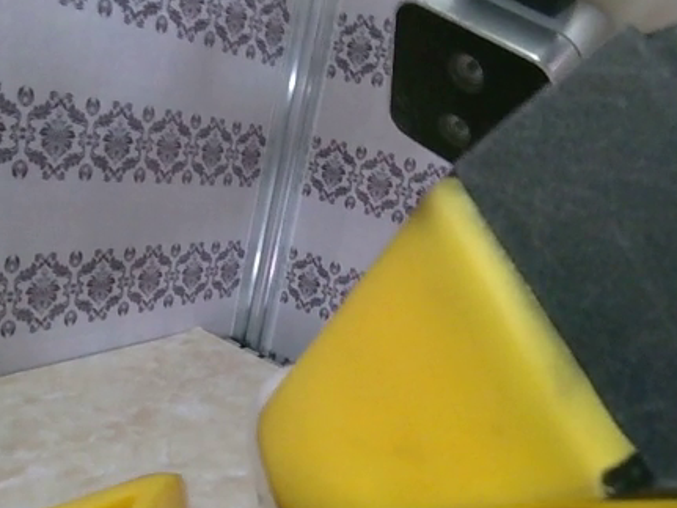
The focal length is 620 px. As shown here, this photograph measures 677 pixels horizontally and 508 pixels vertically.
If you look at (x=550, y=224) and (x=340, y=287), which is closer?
(x=550, y=224)

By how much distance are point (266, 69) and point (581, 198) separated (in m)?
0.656

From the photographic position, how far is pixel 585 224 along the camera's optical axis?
0.201 feet

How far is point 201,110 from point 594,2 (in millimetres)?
538

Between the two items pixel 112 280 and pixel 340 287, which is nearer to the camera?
pixel 112 280

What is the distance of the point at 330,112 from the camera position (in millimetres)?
711

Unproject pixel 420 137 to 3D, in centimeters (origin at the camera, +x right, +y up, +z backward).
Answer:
(2.1, 3.0, -16.1)

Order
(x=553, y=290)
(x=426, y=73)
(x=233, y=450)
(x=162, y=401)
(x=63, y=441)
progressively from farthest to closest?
(x=162, y=401), (x=233, y=450), (x=63, y=441), (x=426, y=73), (x=553, y=290)

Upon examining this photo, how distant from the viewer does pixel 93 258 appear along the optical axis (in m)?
0.557

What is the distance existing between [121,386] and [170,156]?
224 mm

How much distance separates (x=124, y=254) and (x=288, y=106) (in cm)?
25.7

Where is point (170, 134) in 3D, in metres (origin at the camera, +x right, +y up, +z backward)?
(-0.162, 0.115, -0.592)

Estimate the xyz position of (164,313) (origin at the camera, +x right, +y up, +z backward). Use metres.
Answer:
(-0.189, -0.065, -0.659)

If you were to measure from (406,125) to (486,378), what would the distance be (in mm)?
112

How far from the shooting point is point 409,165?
666 mm

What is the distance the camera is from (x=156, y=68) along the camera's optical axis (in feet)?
1.819

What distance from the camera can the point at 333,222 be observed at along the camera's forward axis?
72.5cm

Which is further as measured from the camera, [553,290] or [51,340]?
[51,340]

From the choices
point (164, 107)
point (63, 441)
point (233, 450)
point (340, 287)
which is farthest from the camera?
point (340, 287)

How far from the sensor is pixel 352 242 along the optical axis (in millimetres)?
713

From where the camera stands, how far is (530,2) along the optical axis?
0.122 meters

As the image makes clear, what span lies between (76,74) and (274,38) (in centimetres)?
25.1

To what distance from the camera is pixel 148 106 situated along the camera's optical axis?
0.560m
